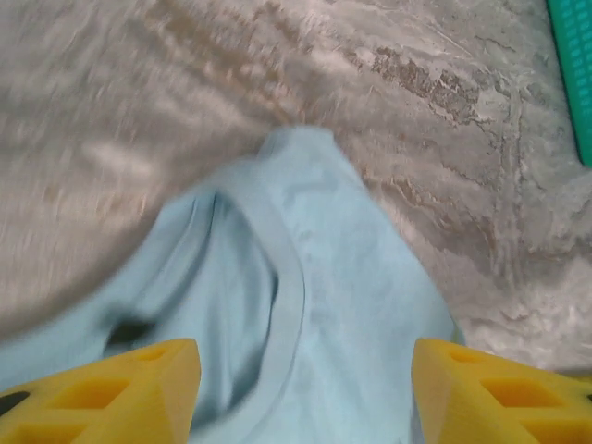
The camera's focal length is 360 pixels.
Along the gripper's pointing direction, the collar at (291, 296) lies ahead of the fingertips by 0.09 metres.
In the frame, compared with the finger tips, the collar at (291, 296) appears higher.
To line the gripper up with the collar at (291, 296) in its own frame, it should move 0.01 metres to the left and 0.05 metres down.
